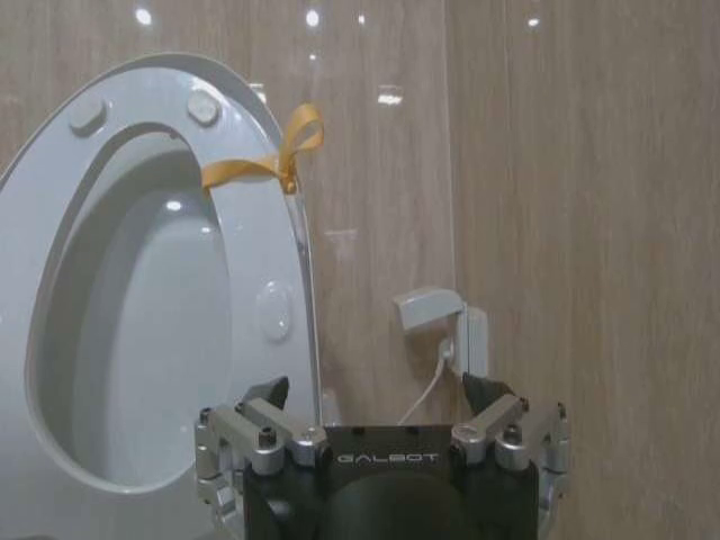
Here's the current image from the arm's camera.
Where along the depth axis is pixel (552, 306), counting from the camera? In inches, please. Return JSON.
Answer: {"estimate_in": 18.6}
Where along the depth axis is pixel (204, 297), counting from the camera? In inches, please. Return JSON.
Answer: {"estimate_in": 18.0}
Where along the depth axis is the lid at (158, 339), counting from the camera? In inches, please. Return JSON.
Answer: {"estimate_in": 17.4}
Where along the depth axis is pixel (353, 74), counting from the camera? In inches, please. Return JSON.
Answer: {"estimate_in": 29.7}
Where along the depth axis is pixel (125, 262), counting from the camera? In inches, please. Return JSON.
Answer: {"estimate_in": 17.5}
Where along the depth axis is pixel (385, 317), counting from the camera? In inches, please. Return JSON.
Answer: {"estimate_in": 28.2}
